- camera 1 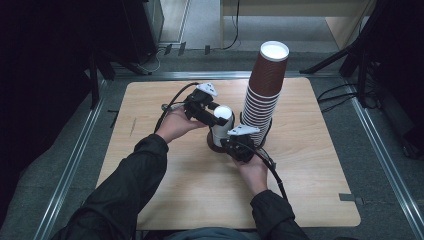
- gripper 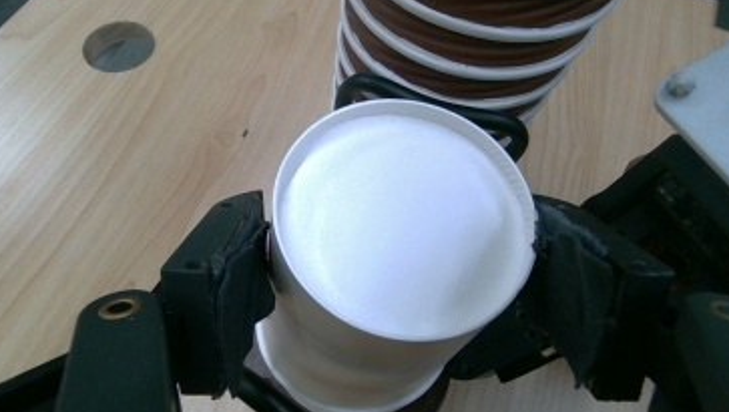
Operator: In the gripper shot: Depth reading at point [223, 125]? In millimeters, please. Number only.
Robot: 285
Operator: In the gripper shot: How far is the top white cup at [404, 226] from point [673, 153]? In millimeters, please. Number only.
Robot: 105
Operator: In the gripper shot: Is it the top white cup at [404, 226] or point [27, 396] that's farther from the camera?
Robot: top white cup at [404, 226]
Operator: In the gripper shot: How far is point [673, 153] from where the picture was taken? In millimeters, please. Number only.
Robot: 143
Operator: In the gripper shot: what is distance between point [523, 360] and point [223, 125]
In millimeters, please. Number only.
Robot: 224
